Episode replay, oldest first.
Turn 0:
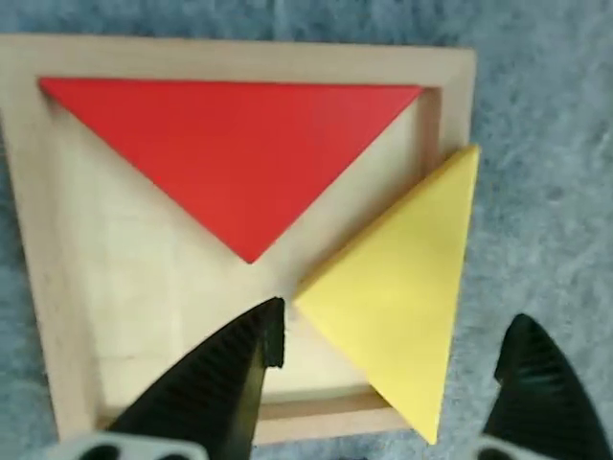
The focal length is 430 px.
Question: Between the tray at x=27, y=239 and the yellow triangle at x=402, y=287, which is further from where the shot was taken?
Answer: The yellow triangle

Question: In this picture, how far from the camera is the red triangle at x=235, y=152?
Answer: About 11.5 cm

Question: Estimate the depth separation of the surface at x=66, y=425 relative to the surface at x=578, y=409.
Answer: About 5.0 cm

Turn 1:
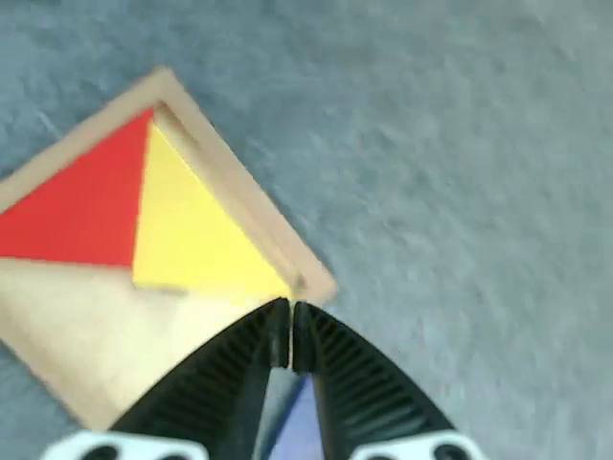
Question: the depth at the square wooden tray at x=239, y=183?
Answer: About 18.3 cm

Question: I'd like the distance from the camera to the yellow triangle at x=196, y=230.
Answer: About 18.0 cm

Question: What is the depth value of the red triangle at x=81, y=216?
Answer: About 17.4 cm

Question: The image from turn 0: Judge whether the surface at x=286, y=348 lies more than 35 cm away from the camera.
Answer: No

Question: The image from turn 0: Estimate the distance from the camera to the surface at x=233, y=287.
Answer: About 13.5 cm

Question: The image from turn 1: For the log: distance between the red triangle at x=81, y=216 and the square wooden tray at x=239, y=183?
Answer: About 6.4 cm

